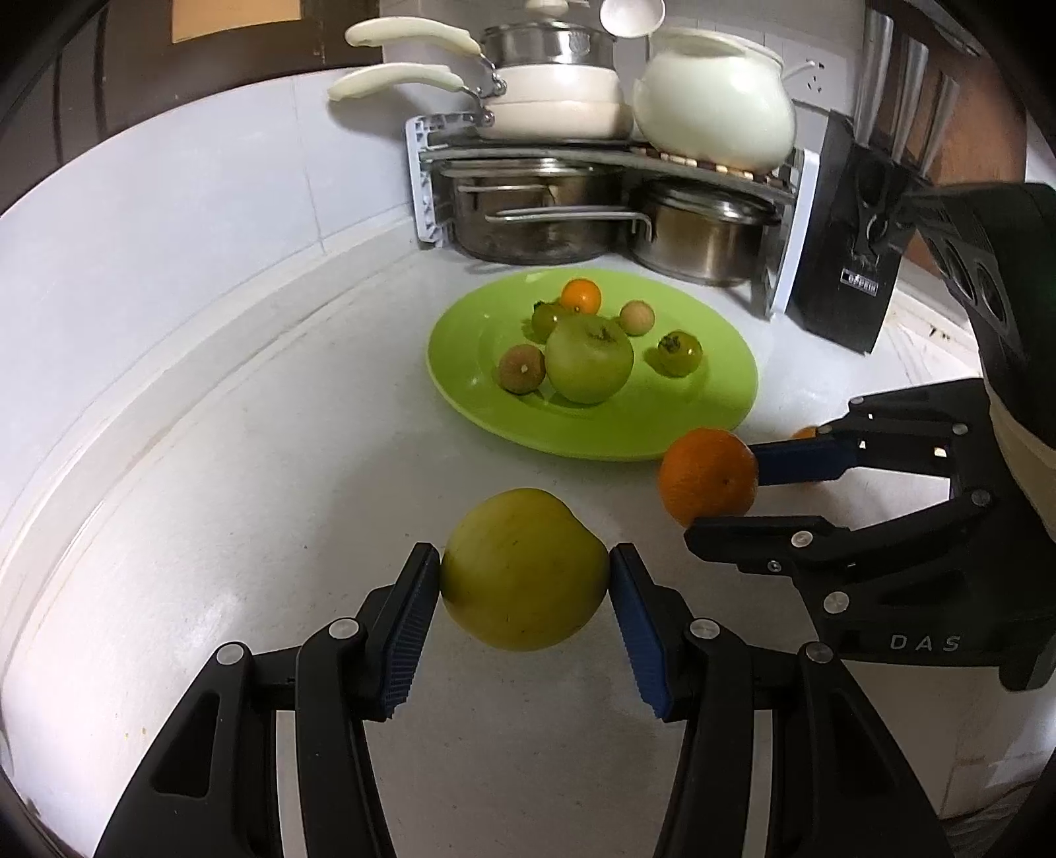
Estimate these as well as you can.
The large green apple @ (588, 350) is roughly 4.7 cm across.
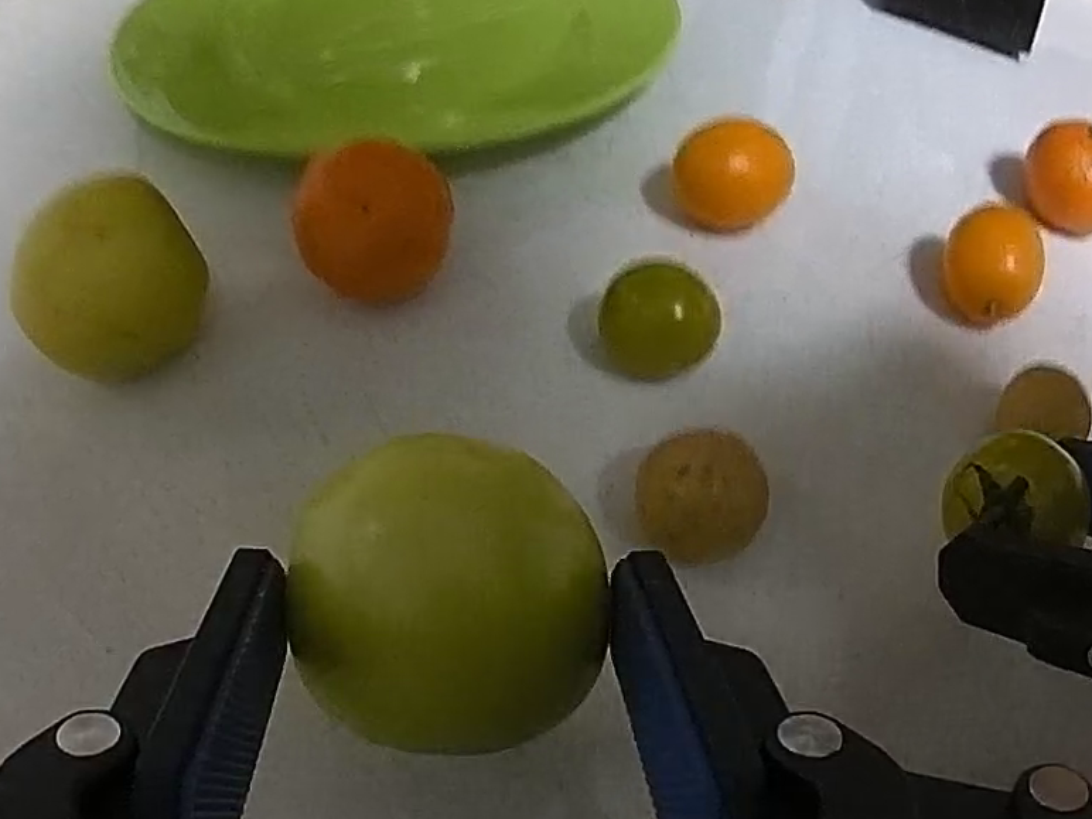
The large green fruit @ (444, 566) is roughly 4.4 cm across.
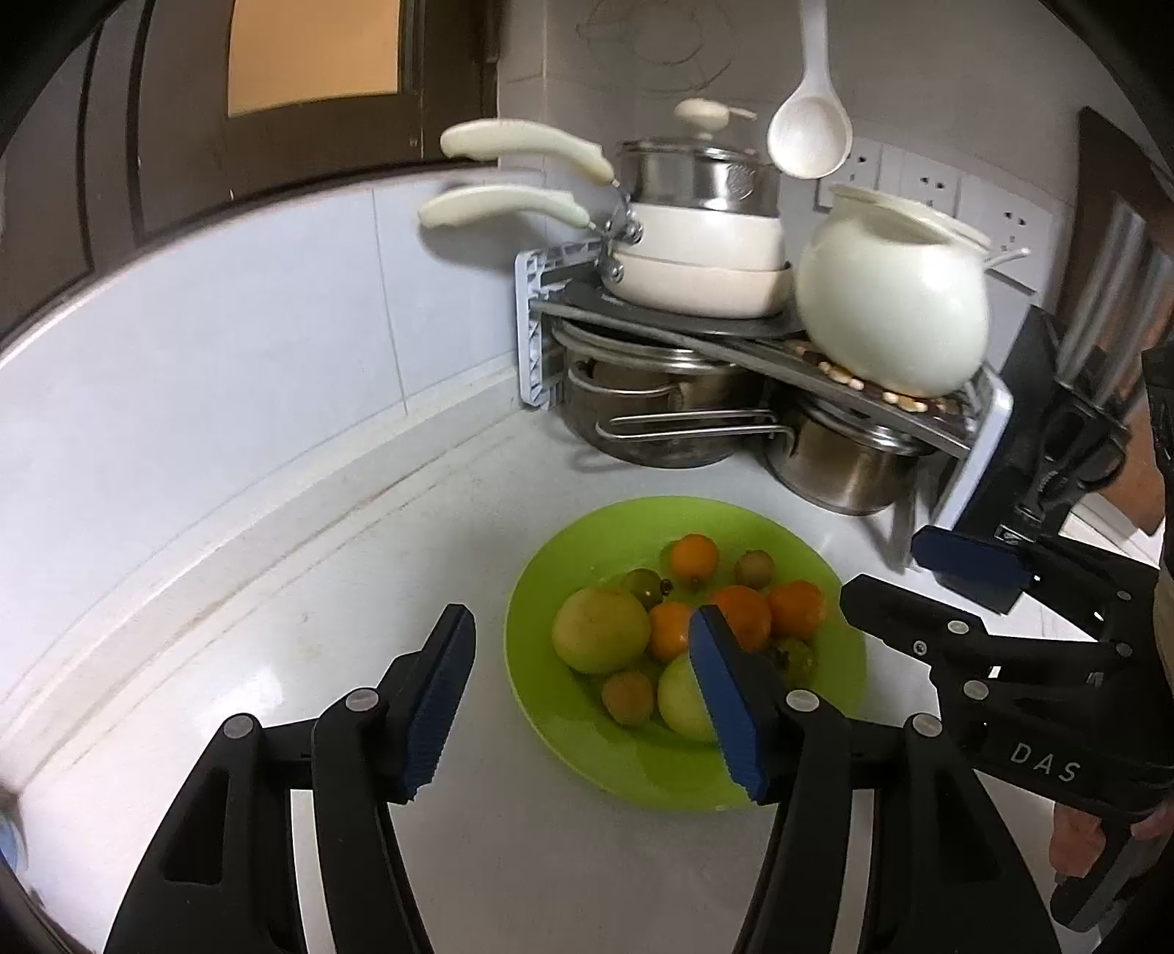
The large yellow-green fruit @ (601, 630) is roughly 5.0 cm across.
